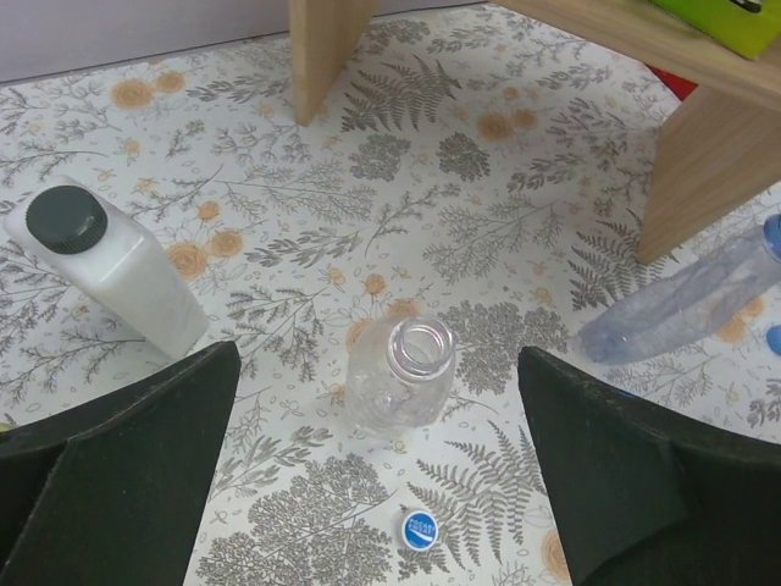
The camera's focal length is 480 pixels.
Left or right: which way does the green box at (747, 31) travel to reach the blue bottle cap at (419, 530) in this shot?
left

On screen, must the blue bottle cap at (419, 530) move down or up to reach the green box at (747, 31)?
up

